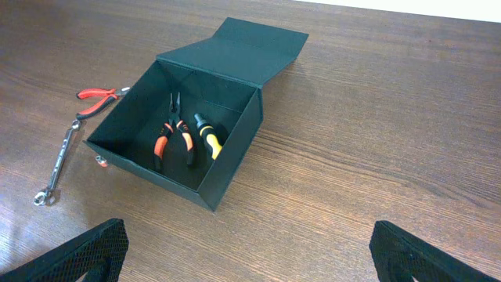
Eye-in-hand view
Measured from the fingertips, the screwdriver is 33.3 cm away.
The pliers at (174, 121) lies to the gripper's left.
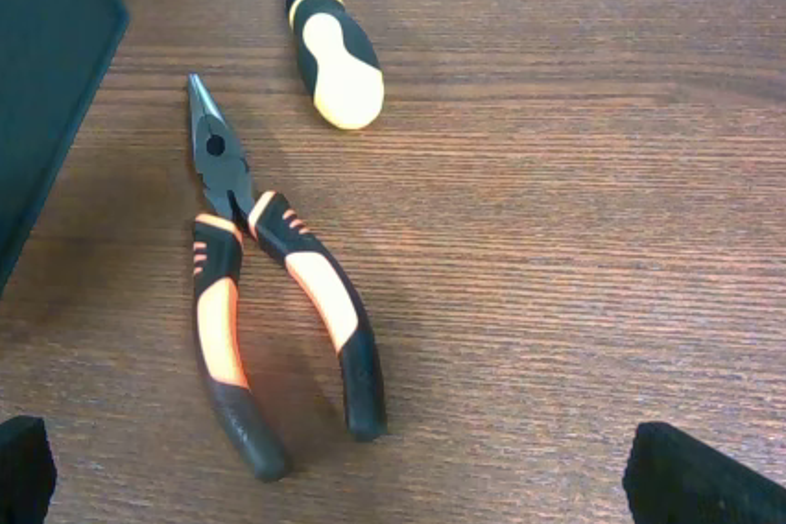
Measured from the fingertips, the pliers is 12.8 cm away.
